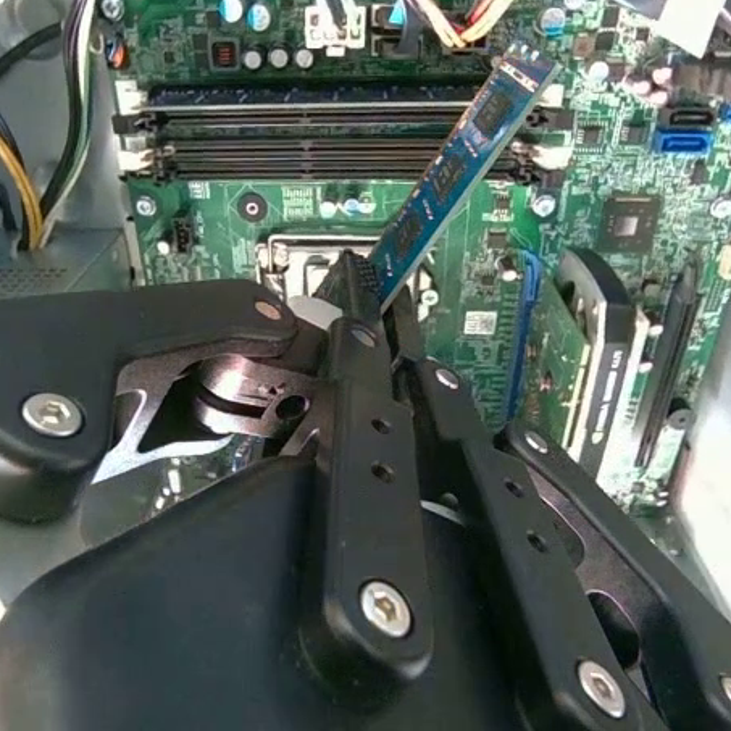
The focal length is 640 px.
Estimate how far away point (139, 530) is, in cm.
7.2
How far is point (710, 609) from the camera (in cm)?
9.4
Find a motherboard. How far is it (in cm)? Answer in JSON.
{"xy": [278, 137], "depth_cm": 23.7}
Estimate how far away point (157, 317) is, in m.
0.100
